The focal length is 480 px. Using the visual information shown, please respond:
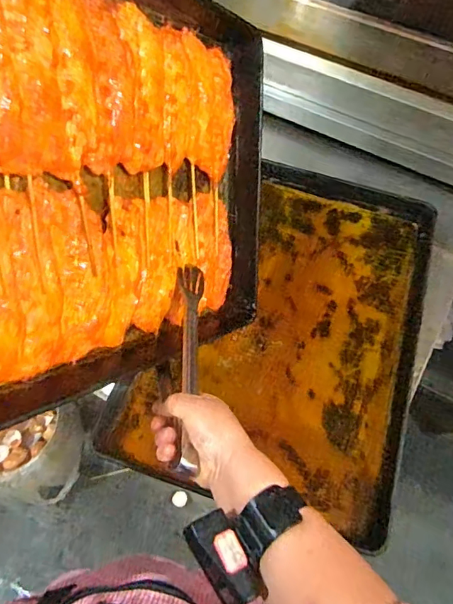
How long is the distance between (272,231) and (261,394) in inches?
12.10

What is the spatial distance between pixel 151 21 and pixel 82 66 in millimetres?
128

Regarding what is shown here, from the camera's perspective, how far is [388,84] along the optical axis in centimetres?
100.5

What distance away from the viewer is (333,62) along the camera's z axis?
1013mm

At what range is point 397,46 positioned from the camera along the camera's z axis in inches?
36.88

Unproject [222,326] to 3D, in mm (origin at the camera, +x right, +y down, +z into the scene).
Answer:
(-6, 36, 717)

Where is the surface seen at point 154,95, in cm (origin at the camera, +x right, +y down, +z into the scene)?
(-8.0, -22.8, 52.9)

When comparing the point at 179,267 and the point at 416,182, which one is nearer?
the point at 179,267

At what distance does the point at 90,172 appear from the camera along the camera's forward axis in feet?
1.551

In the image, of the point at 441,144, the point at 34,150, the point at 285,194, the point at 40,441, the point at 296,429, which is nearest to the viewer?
the point at 34,150

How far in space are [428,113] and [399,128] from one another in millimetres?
69

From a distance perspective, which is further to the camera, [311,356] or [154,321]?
[311,356]

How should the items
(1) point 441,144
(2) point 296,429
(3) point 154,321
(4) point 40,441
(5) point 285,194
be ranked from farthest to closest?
(4) point 40,441 > (1) point 441,144 > (5) point 285,194 > (2) point 296,429 > (3) point 154,321

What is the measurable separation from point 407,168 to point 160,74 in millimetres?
805

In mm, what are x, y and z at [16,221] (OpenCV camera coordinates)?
(-183, -70, 414)

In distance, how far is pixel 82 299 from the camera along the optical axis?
481 mm

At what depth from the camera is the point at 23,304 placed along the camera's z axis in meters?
0.425

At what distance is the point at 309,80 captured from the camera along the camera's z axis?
106.1 cm

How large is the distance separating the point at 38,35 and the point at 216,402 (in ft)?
1.192

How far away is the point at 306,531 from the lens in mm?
384

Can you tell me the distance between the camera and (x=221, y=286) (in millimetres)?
699

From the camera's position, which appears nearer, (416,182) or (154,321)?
(154,321)

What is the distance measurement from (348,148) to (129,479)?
1064 millimetres
